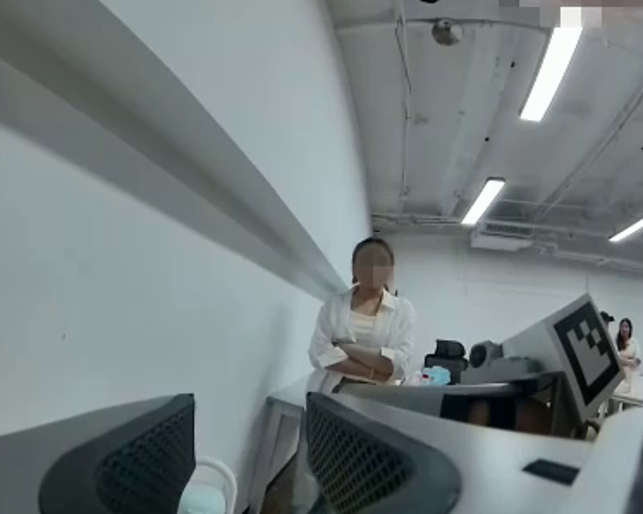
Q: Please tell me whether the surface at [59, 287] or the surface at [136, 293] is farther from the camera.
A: the surface at [136, 293]
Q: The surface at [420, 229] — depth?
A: roughly 4.92 meters
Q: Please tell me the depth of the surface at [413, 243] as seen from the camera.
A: roughly 4.93 meters
